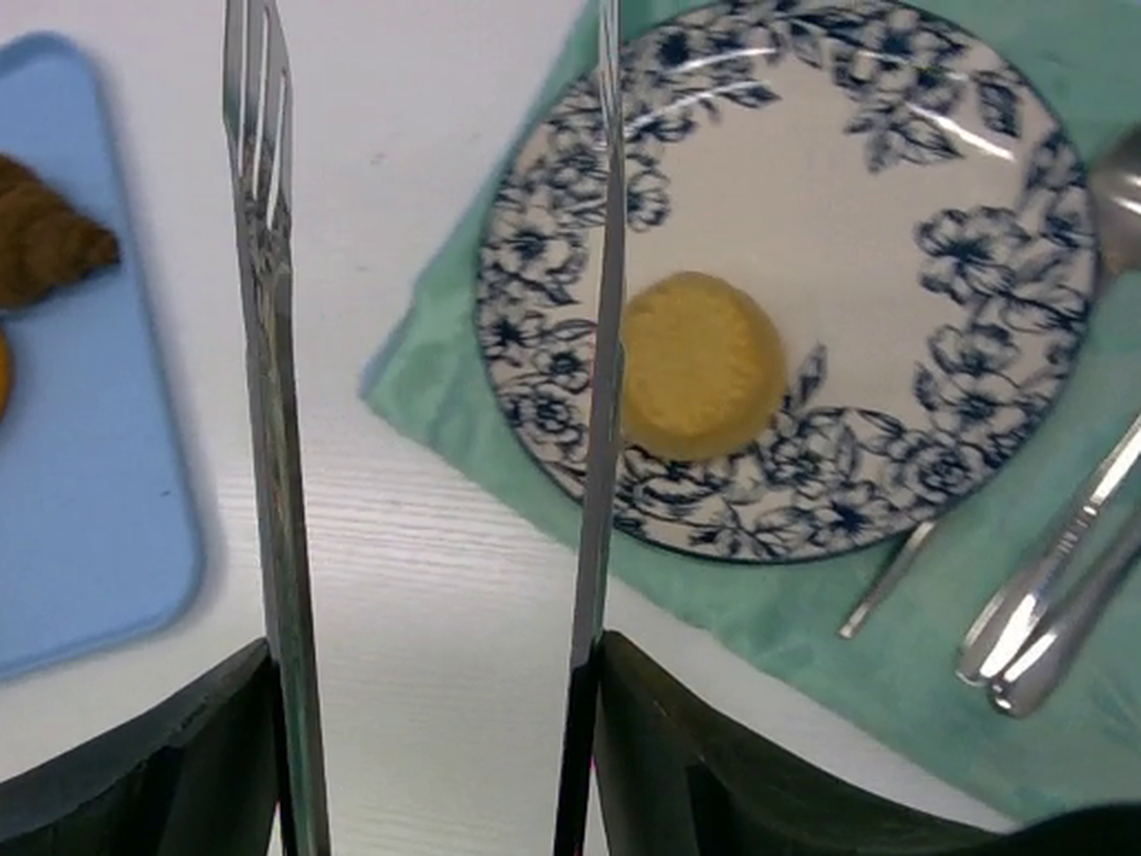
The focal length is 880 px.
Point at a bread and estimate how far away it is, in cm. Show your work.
Location: (698, 365)
Edges: (701, 460), (705, 275)
Size in pixels = √((705 − 701)² + (460 − 275)²) = 185 px
Actual size ≈ 6.4 cm
Distance = focal length × actual size ÷ size in pixels = 880 × 6.4 ÷ 185 = 30.4 cm
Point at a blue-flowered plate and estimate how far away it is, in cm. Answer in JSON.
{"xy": [819, 212], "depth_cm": 32.6}
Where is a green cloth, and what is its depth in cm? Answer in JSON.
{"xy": [755, 629], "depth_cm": 32.6}
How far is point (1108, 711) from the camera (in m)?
0.296
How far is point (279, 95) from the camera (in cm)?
40.0
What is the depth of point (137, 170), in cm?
41.7
